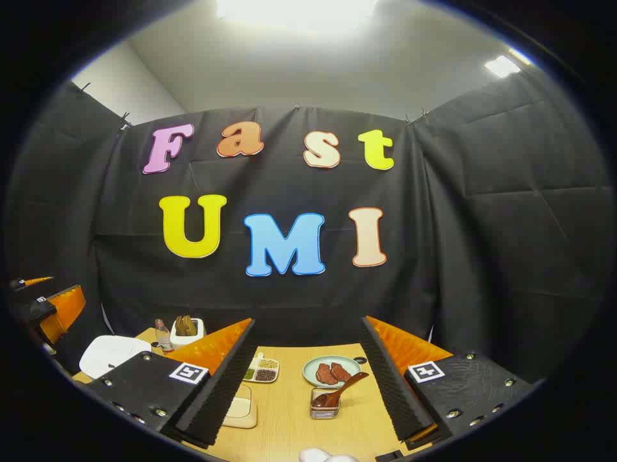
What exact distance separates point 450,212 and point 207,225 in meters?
1.101

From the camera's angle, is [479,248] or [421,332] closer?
[479,248]

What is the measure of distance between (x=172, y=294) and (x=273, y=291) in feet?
1.621

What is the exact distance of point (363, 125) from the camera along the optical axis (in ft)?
3.162

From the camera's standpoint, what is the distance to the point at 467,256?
706mm

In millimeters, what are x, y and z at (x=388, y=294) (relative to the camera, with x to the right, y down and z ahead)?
(383, 342, 896)

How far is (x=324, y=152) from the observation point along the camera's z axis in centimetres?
91.7

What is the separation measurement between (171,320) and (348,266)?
3.011 ft

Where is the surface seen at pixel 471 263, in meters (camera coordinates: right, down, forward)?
(0.704, 0.154, 0.680)

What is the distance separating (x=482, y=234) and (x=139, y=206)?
155.4 centimetres

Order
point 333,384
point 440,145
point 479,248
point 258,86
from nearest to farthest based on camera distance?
point 333,384
point 479,248
point 440,145
point 258,86

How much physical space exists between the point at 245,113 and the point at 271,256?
83.9 centimetres

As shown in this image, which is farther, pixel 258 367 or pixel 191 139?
pixel 191 139

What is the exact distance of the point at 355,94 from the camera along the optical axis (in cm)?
178.6

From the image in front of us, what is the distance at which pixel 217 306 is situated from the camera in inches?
31.69

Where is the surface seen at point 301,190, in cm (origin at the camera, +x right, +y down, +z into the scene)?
(-3.2, -20.2, 88.7)

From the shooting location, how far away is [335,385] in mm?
469

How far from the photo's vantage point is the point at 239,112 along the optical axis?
2.870ft

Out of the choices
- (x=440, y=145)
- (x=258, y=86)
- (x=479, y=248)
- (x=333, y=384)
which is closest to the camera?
(x=333, y=384)

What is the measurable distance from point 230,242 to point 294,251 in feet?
0.905

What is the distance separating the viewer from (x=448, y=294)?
74.5cm

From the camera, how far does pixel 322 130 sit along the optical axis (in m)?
0.926

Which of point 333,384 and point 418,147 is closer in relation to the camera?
point 333,384
